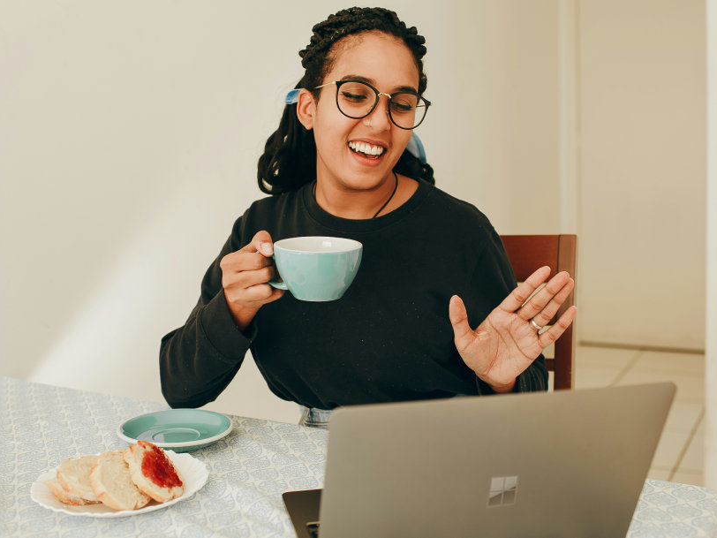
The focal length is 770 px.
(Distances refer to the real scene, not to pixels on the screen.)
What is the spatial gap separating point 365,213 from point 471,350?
0.36 meters

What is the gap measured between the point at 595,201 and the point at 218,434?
3.33m

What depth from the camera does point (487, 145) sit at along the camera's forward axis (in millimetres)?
3148

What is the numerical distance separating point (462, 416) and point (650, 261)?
361 cm

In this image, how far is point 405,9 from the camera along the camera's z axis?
2544 millimetres

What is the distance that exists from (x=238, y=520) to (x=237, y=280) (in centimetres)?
34

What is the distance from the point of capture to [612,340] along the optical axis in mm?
4127

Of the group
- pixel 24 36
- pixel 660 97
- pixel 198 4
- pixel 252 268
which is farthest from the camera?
pixel 660 97

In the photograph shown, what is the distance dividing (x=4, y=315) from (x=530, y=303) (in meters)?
1.05

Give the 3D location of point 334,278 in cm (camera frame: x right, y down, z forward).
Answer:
(-3, 1, 104)

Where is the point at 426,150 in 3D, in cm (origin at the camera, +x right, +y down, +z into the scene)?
(24, -41, 266)

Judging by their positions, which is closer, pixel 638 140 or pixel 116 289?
pixel 116 289

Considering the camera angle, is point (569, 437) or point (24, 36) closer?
point (569, 437)

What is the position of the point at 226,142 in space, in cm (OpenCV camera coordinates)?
(-33, -32, 194)

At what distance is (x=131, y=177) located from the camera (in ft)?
5.69

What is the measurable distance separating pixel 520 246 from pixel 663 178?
8.61 ft

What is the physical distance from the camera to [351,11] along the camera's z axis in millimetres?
1328

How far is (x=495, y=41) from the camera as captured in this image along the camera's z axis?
3.15 meters

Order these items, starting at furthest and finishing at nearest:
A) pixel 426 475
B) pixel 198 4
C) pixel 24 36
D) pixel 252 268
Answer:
pixel 198 4
pixel 24 36
pixel 252 268
pixel 426 475

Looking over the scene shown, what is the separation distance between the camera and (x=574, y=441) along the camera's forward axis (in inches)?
27.4

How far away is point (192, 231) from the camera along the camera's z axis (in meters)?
1.90

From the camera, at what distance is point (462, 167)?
9.63 feet

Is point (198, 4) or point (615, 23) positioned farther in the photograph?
point (615, 23)
